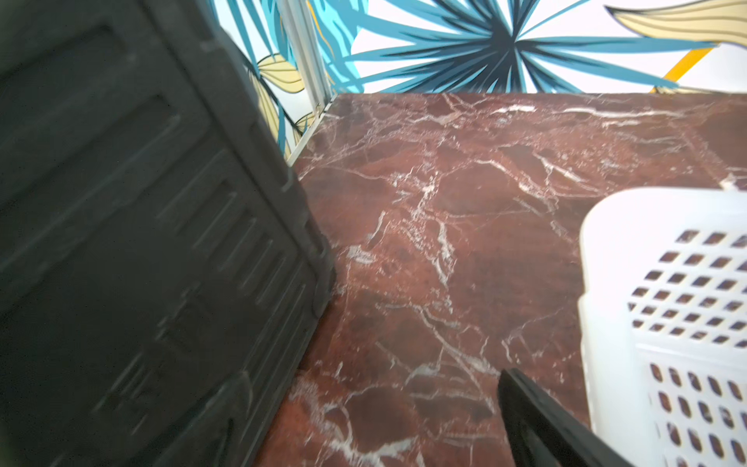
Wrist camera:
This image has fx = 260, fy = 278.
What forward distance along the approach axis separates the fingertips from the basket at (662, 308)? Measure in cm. 6.0 centimetres
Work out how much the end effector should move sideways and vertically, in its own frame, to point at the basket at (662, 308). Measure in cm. Right: 17.6 centimetres / down: 2.2 centimetres
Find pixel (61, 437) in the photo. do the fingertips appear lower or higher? Higher
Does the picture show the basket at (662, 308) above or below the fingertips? Above
